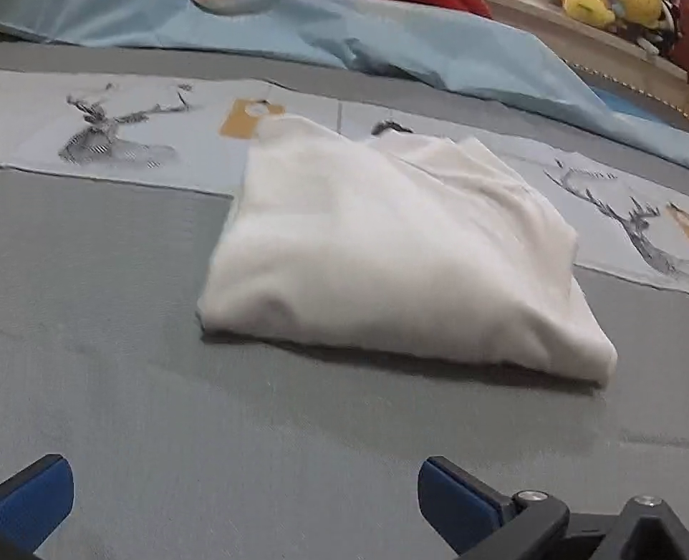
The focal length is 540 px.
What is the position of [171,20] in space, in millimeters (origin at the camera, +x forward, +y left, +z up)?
(851, 291, 480)

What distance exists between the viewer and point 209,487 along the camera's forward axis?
0.770 feet

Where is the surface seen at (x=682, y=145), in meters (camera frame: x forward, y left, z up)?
(0.973, -0.753, 0.308)

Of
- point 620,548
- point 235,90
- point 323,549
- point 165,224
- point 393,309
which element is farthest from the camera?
point 235,90

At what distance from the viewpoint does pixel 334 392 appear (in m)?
0.300

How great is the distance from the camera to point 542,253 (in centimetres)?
39.5

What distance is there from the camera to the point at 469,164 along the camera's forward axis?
0.456 metres

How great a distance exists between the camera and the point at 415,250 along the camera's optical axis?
321 mm

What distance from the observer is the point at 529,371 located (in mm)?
347

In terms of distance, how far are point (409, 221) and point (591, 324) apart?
157 mm

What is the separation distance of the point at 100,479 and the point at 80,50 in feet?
2.664

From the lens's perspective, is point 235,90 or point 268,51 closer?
point 235,90

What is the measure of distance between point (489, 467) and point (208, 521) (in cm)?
15.6

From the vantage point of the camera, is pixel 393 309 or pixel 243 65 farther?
pixel 243 65

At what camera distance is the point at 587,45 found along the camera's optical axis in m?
1.375

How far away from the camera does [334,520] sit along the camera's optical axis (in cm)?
23.5

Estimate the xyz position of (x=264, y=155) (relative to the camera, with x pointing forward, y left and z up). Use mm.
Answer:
(437, 65, 106)

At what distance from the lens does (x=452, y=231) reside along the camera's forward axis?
1.168 feet

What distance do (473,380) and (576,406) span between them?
7.8 centimetres

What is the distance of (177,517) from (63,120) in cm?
50.0

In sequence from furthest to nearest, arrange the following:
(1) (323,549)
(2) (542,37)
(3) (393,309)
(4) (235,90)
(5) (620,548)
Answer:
(2) (542,37) > (4) (235,90) > (3) (393,309) > (1) (323,549) > (5) (620,548)

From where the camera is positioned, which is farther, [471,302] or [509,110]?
[509,110]

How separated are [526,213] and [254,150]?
23.3 cm
